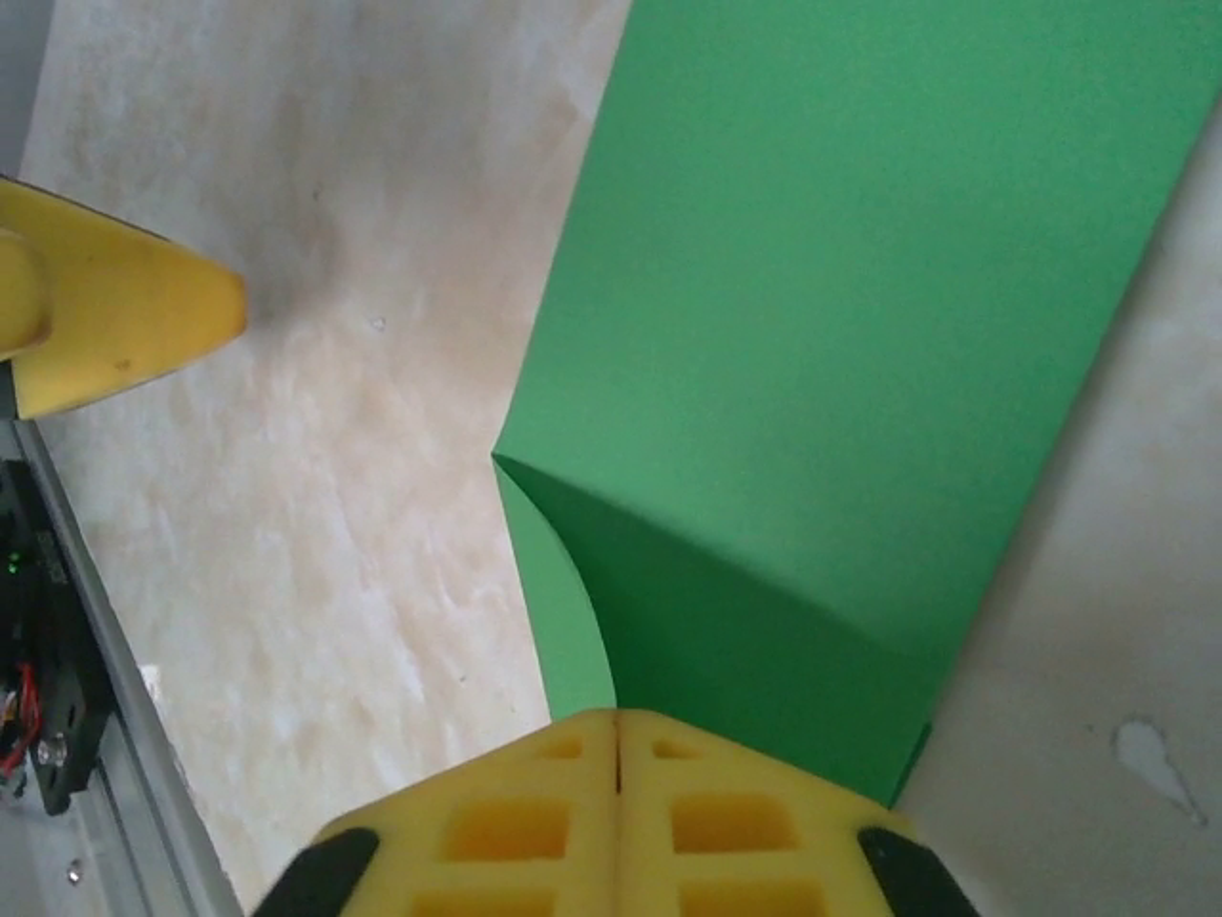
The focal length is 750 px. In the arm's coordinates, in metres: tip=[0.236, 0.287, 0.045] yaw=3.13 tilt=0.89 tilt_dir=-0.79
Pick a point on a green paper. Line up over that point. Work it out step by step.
Green paper: pixel (860, 289)
Spot straight below the gripper: (745, 713)
Offset right in the image ≈ 0.022 m
Offset up in the image ≈ 0.062 m
Image right, in the arm's axes = (cos(yaw), sin(yaw)) = (cos(3.13), sin(3.13)) = (-1.000, 0.012)
Image up, in the arm's axes = (-sin(yaw), cos(yaw)) = (-0.012, -1.000)
Move = offset right * image right + offset up * image up = 0.022 * (-1.000, 0.012) + 0.062 * (-0.012, -1.000) = (-0.023, -0.062) m
New position = tip + move = (0.236, 0.287) + (-0.023, -0.062) = (0.213, 0.225) m
Distance to move = sqrt((-0.023)^2 + (-0.062)^2) = 0.066 m
Lined up already (within 0.02 m)? 0.066 >= 0.02, so no
